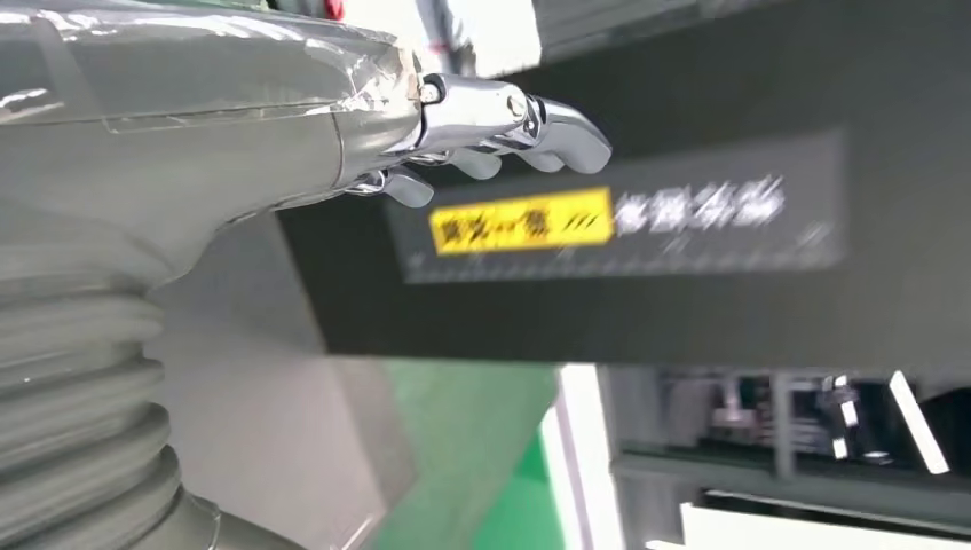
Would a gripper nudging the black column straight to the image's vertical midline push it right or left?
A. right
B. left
B.
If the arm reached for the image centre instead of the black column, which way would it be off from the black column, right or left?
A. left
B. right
A.
